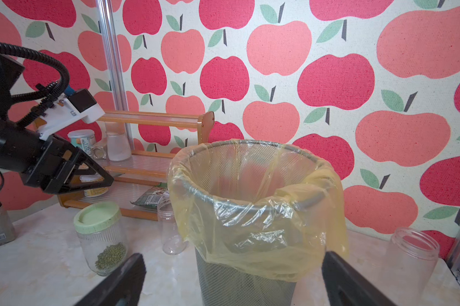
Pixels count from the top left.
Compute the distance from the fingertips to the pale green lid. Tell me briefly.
Distance is 401mm.
